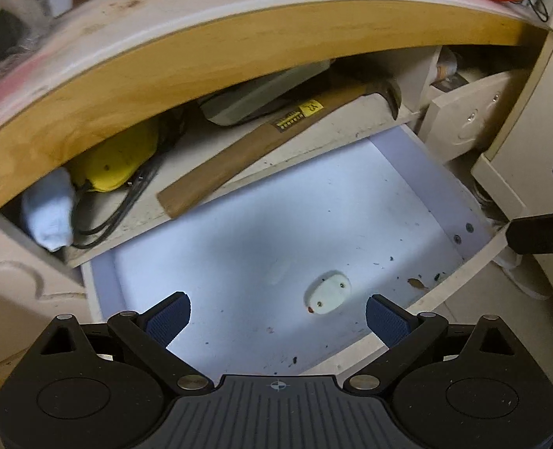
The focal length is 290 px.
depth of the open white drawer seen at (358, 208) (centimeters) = 36.0
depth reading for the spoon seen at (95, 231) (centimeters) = Can't see any spoon.
